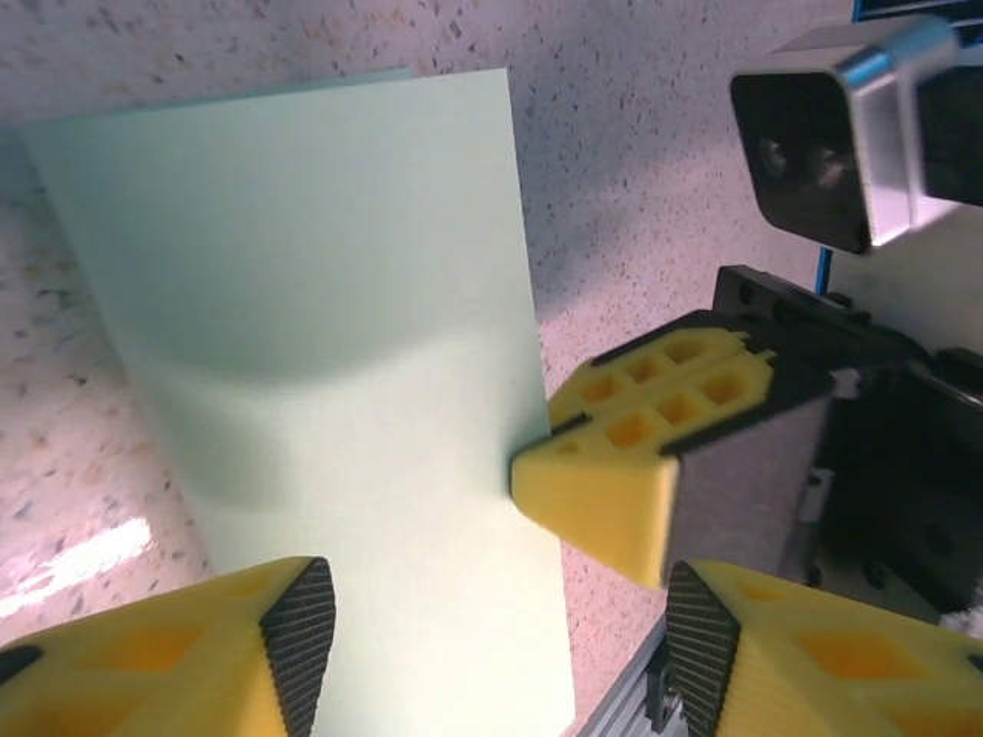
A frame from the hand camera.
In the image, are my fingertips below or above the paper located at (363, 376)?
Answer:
Below
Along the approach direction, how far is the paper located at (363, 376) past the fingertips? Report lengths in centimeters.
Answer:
3 cm
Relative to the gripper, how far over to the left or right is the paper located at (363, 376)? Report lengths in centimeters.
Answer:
Left 3 cm
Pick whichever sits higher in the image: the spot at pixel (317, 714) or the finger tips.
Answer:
The finger tips
